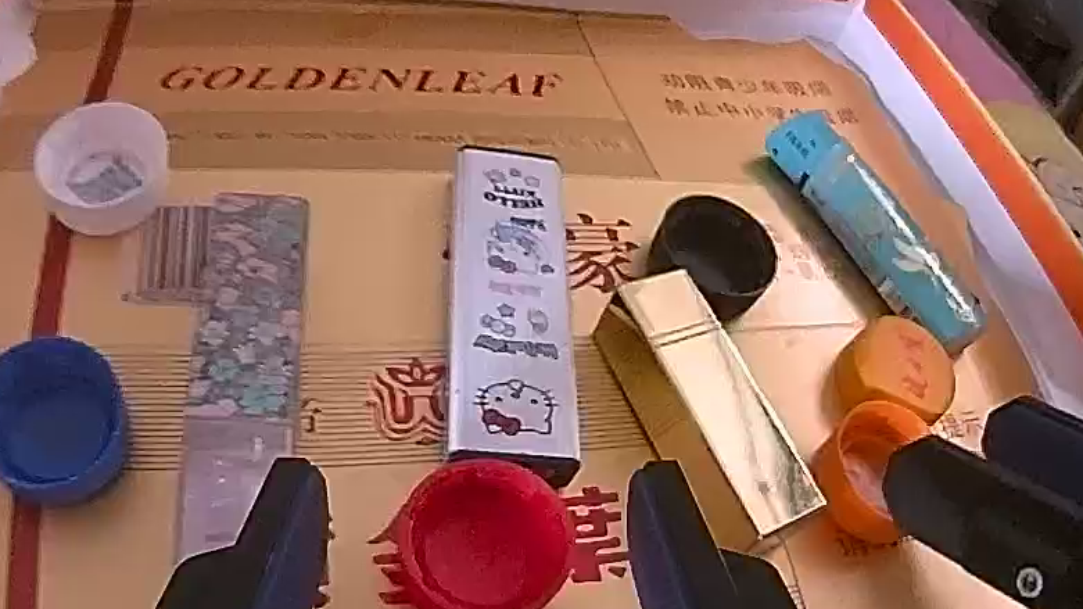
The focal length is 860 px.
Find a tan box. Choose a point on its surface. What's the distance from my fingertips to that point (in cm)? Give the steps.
Where the fingertips would meet: pixel (483, 483), depth ≈ 13.1 cm
Tan box: pixel (680, 371), depth ≈ 16.4 cm
Forward = object depth - fingertip depth = 16.4 - 13.1 = 3.3 cm
Right of the fingertips ≈ 3.8 cm
Down from the fingertips ≈ -1.3 cm
Total distance = sqrt(forward^2 + right^2 + down^2) = sqrt(3.3^2 + 3.8^2 + (-1.3)^2) = 5.2 cm
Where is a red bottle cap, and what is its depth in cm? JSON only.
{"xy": [480, 526], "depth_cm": 14.8}
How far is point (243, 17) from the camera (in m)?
0.247
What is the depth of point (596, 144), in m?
0.231
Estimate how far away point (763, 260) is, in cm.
19.7
